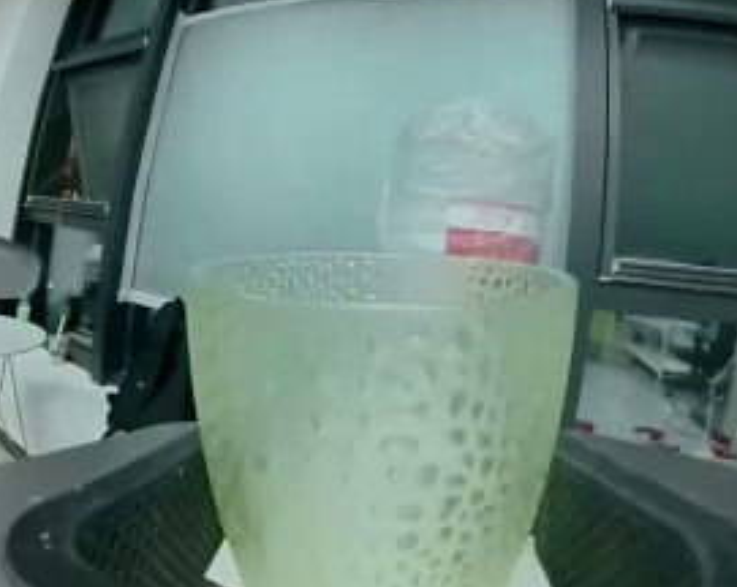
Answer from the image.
From the camera, how far is the spot at (180, 275) (feet)? Roughly is fine.

5

How far does the camera sit from the spot at (664, 259) (feet)? Roughly is fine.

3

Checking: how far is the spot at (47, 273) from the pale green dimpled cup at (379, 460) (feet)? Roughly is fine.

8

How far into the scene is the spot at (267, 110), counting from the camera (feet)? Roughly is fine.

4

Could you estimate how far the spot at (392, 55) is from the camera (feet)? Roughly is fine.

4

